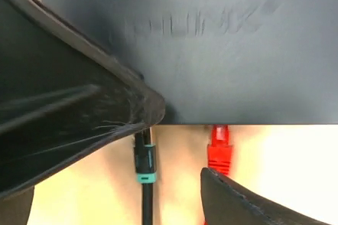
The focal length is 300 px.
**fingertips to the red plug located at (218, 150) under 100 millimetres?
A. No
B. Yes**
B

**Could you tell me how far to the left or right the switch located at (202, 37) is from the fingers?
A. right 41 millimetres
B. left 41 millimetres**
A

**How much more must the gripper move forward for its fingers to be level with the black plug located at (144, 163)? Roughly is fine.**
17 millimetres

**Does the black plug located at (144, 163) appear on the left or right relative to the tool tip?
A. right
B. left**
A

